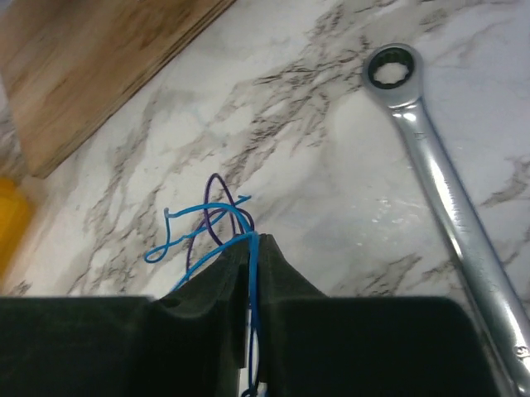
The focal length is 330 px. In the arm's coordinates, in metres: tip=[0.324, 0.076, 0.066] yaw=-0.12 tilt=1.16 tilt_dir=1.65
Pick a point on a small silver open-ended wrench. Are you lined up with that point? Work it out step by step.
Small silver open-ended wrench: at (492, 293)
Going straight down, the gripper lands at: (292, 252)
Gap right in the picture ~ 0.099 m
Gap up in the picture ~ -0.024 m
Picture right, in the arm's axes = (cos(yaw), sin(yaw)) = (cos(-0.12), sin(-0.12)) = (0.993, -0.120)
Picture up, in the arm's axes = (-sin(yaw), cos(yaw)) = (0.120, 0.993)
Move = gap right * picture right + gap up * picture up = 0.099 * (0.993, -0.120) + (-0.024) * (0.120, 0.993) = (0.095, -0.036) m
Target = tip + move = (0.324, 0.076) + (0.095, -0.036) = (0.419, 0.040) m
Distance to move = sqrt(0.095**2 + (-0.036)**2) = 0.102 m
Lined up (within 0.02 m)? 0.102 >= 0.02, so no
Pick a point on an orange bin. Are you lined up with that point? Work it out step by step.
Orange bin: at (15, 208)
Going straight down, the gripper lands at: (292, 252)
Gap right in the picture ~ -0.233 m
Gap up in the picture ~ 0.043 m
Picture right, in the arm's axes = (cos(yaw), sin(yaw)) = (cos(-0.12), sin(-0.12)) = (0.993, -0.120)
Picture up, in the arm's axes = (-sin(yaw), cos(yaw)) = (0.120, 0.993)
Move = gap right * picture right + gap up * picture up = -0.233 * (0.993, -0.120) + 0.043 * (0.120, 0.993) = (-0.226, 0.071) m
Target = tip + move = (0.324, 0.076) + (-0.226, 0.071) = (0.098, 0.147) m
Distance to move = sqrt((-0.226)**2 + 0.071**2) = 0.237 m
Lined up (within 0.02 m)? 0.237 >= 0.02, so no
